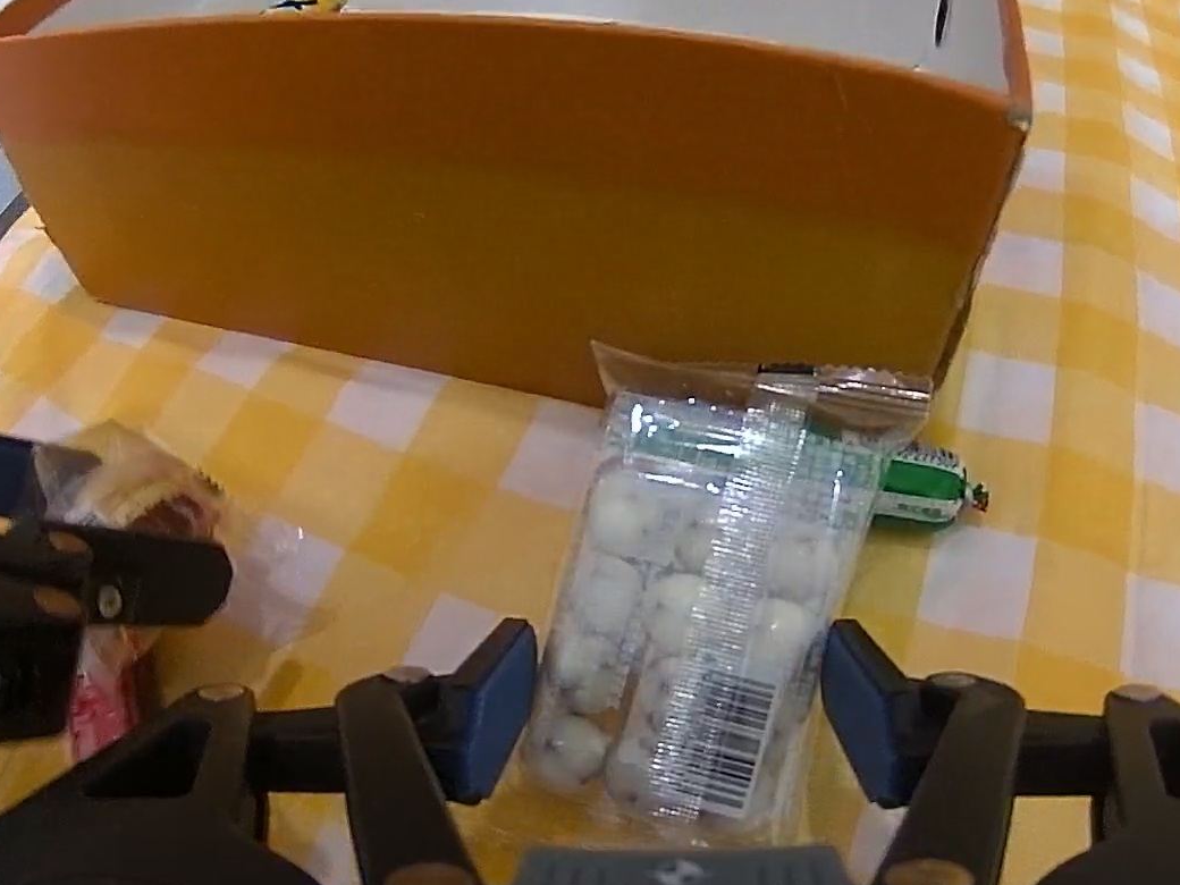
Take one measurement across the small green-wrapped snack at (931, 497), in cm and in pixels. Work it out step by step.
Real size ≈ 2.0 cm
Edge pixels: (927, 526), (940, 447)
Size in the image = √((940 − 927)² + (526 − 447)²) = 80 px
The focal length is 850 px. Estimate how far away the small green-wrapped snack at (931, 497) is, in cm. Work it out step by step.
Depth = focal length × real size / size in the image = 850 × 2.0 / 80 = 21.2 cm
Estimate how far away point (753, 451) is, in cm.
14.1
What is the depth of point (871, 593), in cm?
19.9
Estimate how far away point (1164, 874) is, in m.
0.053
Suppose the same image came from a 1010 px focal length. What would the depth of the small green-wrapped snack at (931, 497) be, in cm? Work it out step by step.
Depth = focal length × real size / size in the image = 1010 × 2.0 / 80 = 25.2 cm
